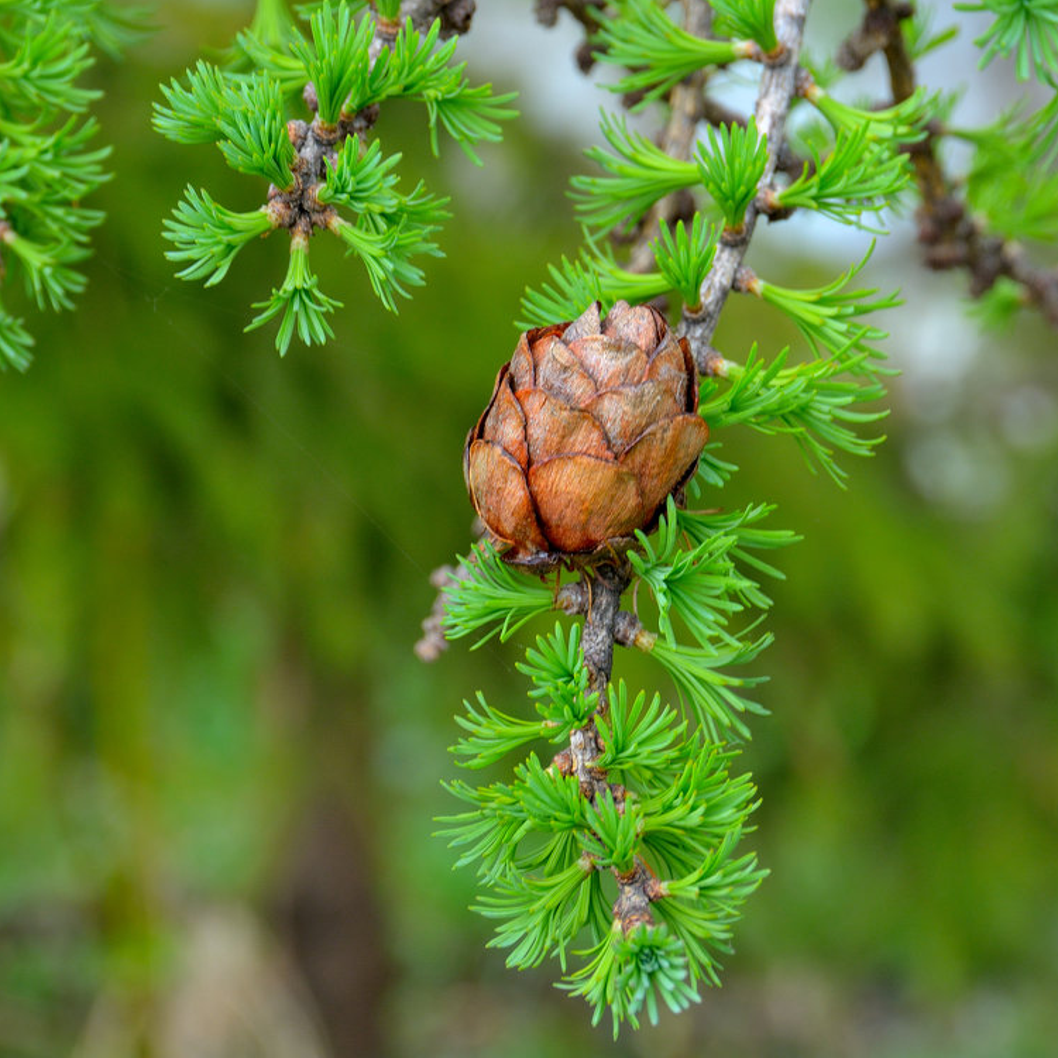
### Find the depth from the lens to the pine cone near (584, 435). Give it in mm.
151 millimetres

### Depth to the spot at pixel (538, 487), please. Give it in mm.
153 millimetres

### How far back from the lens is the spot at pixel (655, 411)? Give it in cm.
15.1 centimetres

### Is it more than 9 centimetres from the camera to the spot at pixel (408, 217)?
yes

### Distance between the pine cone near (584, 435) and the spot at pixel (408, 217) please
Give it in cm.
3.3 centimetres

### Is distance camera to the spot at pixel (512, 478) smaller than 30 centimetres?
yes

